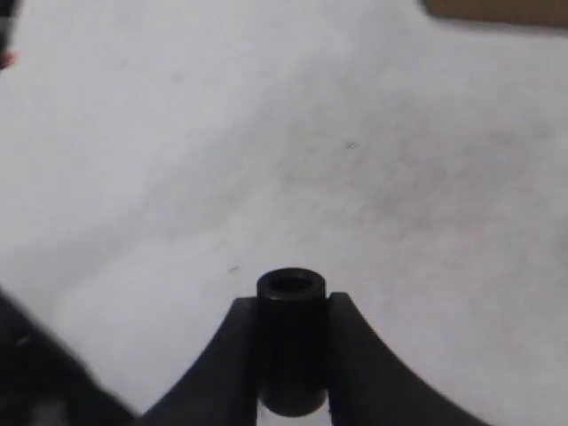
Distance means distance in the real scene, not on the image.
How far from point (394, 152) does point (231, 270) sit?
18.4cm

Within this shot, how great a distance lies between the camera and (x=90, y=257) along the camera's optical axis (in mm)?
488

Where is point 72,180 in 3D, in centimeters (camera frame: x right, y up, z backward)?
(-26.1, 1.7, -53.3)

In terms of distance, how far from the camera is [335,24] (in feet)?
1.43

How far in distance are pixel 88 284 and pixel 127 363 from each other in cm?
10.5

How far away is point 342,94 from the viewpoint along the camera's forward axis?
40.3cm

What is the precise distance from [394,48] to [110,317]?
15.02 inches

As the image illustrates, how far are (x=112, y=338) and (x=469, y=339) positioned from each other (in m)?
0.34

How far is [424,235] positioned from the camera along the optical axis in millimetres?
314

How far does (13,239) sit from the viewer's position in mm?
547

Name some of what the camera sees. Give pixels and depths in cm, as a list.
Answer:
- black sleeve (292, 356): 10.7 cm

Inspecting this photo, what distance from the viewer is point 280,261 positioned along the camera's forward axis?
38.2cm

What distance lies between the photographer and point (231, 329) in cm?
9.7

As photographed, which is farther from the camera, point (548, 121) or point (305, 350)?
point (548, 121)

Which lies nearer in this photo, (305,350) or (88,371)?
(305,350)

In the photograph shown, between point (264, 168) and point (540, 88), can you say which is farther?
point (264, 168)

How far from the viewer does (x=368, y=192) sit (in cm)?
35.3

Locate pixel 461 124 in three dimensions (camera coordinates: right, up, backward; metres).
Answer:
(0.130, 0.052, -0.326)
